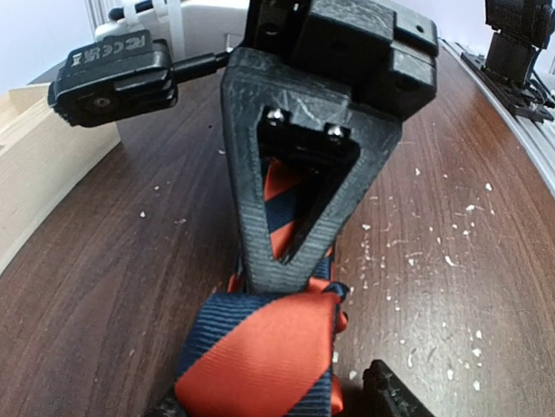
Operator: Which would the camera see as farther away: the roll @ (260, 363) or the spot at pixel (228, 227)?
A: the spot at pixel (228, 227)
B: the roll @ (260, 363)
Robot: A
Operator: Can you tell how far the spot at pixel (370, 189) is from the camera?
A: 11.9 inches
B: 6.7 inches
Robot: B
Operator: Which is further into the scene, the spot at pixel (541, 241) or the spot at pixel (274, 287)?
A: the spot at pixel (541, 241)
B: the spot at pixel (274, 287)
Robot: A
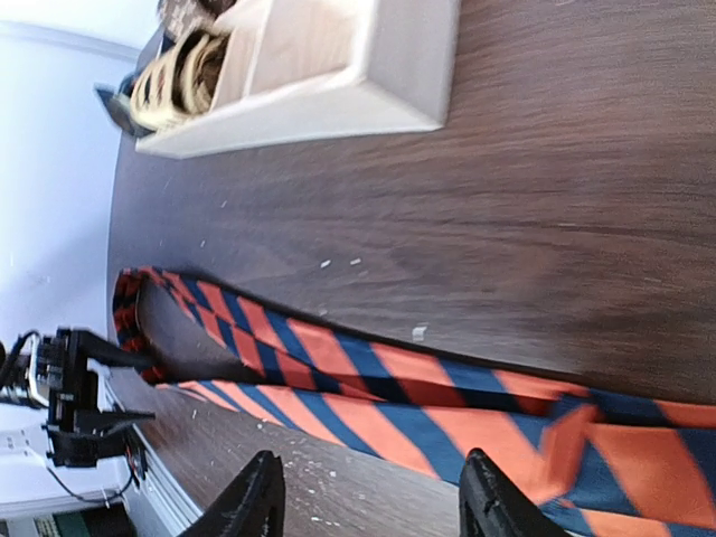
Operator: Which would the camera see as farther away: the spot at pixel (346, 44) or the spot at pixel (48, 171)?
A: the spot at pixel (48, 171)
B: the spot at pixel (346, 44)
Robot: A
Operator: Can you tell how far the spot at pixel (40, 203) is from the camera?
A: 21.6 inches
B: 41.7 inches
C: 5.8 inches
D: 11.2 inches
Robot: A
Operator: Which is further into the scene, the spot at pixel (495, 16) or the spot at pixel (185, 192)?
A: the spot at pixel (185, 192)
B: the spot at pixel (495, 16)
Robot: A
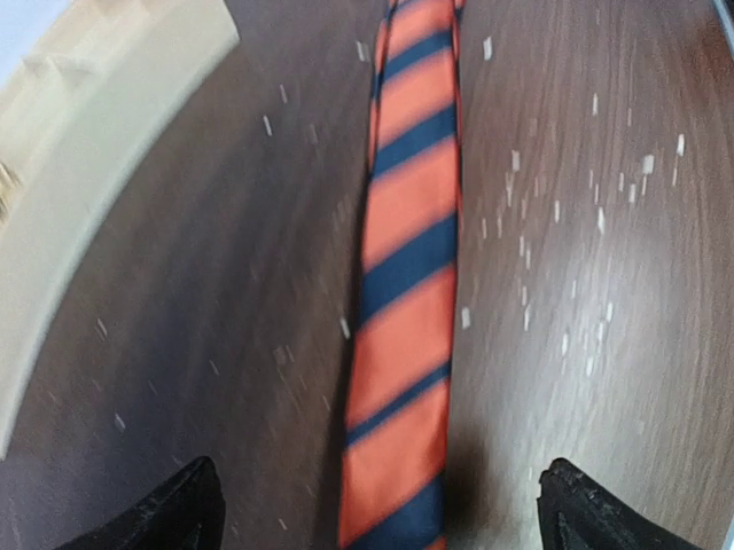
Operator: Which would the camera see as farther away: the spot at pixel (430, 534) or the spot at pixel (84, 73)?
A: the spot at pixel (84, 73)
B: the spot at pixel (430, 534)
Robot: A
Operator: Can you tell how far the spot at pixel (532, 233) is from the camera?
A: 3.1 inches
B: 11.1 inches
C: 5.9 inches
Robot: C
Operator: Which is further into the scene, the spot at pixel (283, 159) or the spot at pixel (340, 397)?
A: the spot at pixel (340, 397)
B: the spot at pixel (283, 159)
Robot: B
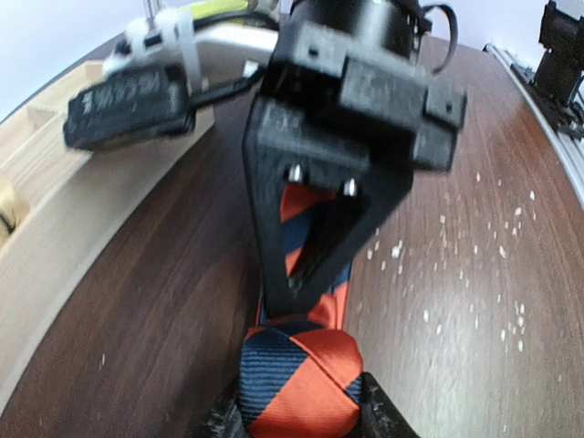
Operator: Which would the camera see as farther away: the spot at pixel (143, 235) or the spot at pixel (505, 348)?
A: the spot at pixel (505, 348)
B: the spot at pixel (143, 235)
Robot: B
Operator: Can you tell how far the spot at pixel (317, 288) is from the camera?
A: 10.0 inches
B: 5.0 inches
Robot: B
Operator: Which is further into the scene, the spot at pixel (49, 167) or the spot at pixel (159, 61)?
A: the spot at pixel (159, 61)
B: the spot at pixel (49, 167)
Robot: B
